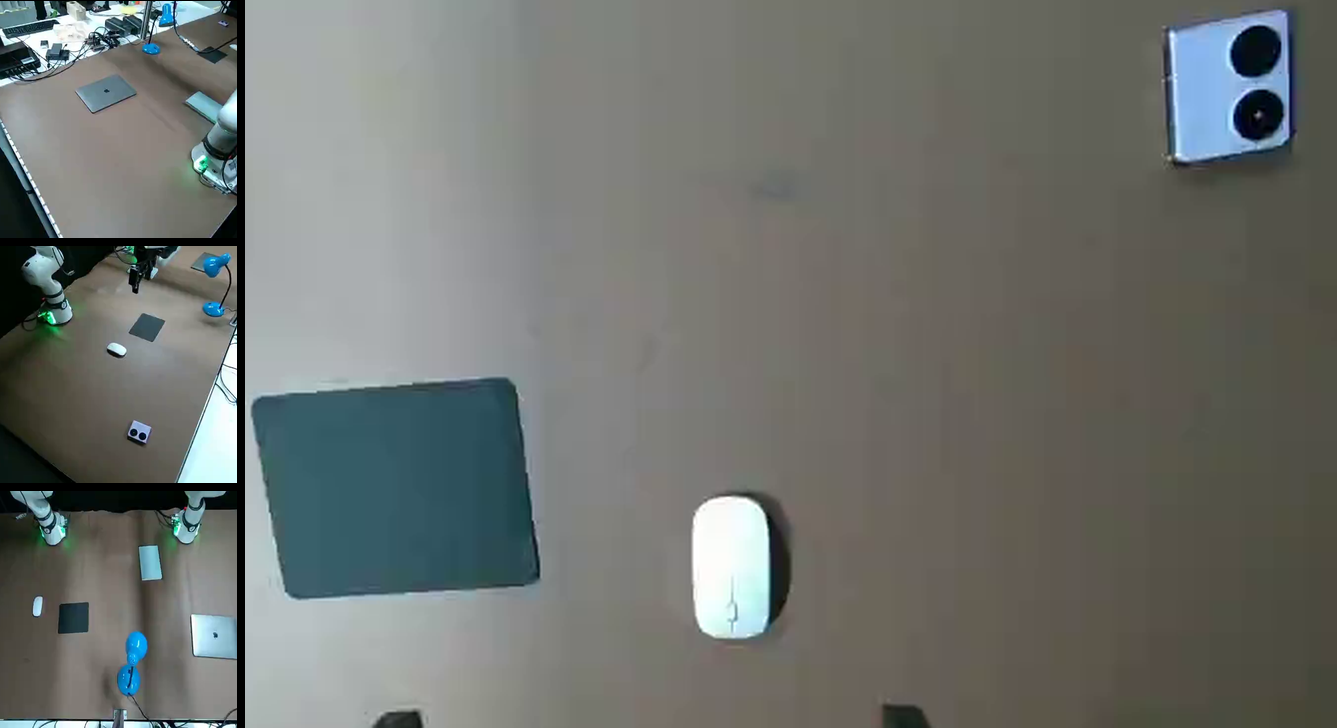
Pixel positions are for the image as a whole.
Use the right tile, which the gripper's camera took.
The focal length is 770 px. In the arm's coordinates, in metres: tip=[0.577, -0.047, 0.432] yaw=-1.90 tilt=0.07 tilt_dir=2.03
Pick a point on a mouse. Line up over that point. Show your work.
Mouse: at (733, 561)
Spot straight below the gripper: (718, 424)
Error right in the image ≈ 0.012 m
Error up in the image ≈ -0.102 m
Image right, in the arm's axes = (cos(yaw), sin(yaw)) = (cos(-1.90), sin(-1.90)) = (-0.323, -0.946)
Image up, in the arm's axes = (-sin(yaw), cos(yaw)) = (0.946, -0.323)
Move = error right * image right + error up * image up = 0.012 * (-0.323, -0.946) + (-0.102) * (0.946, -0.323) = (-0.100, 0.022) m
New position = tip + move = (0.577, -0.047) + (-0.100, 0.022) = (0.477, -0.025) m
Length of the move = sqrt((-0.100)^2 + 0.022^2) = 0.102 m
Lined up before moving (within 0.02 m)? 0.102 >= 0.02, so no
